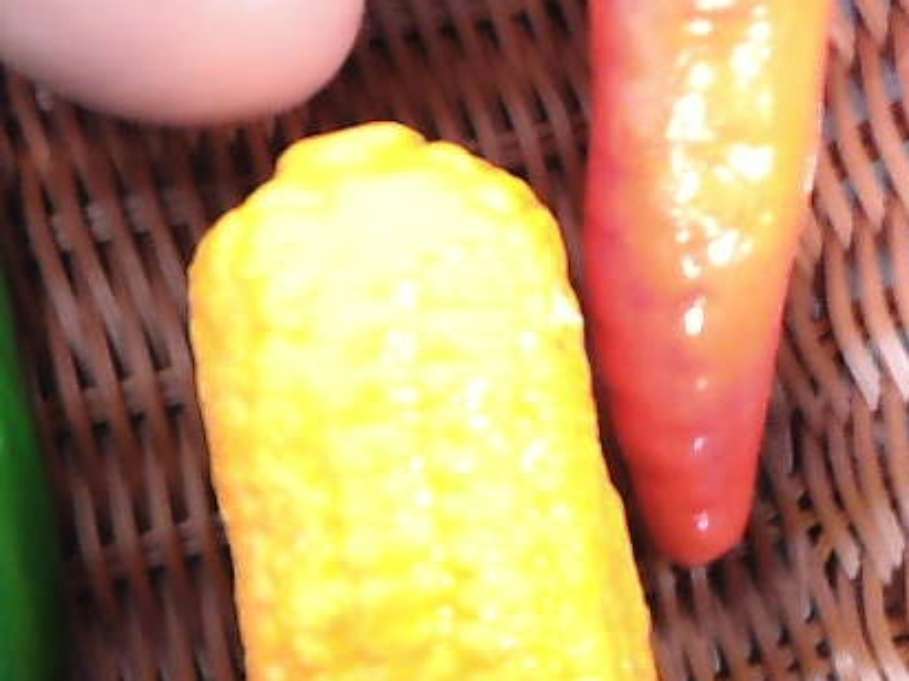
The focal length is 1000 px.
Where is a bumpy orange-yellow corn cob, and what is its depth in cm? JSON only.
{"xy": [443, 611], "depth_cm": 9.7}
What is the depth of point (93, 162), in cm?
14.5
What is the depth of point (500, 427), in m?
0.099
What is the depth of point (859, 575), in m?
0.144
